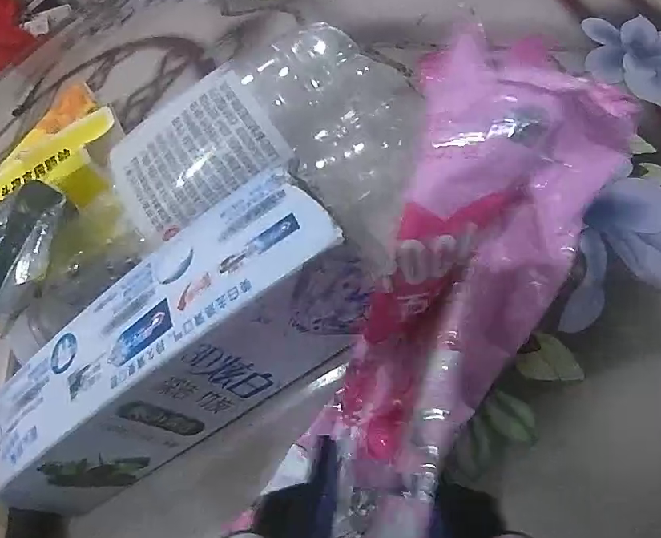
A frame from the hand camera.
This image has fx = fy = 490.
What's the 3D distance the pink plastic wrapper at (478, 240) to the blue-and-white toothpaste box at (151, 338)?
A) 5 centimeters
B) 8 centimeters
B
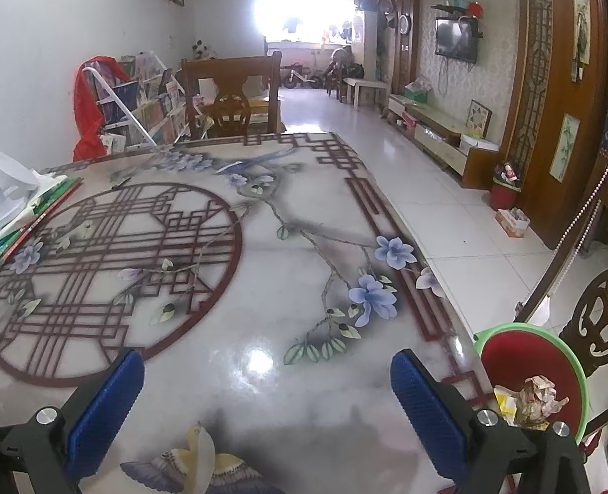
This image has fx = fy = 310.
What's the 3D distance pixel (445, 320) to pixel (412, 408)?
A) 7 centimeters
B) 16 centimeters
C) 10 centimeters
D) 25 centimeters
D
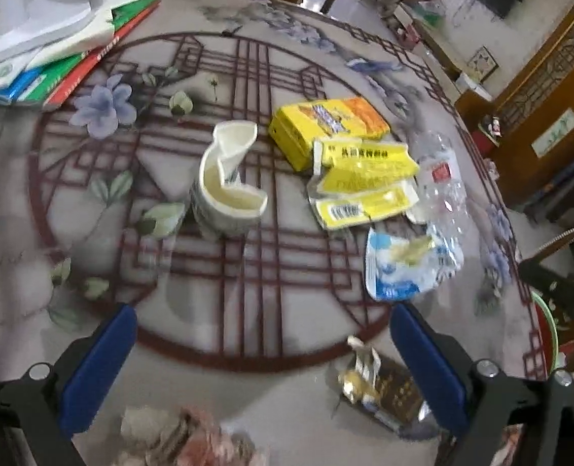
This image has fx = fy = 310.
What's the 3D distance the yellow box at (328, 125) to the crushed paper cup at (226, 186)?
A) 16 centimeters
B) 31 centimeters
A
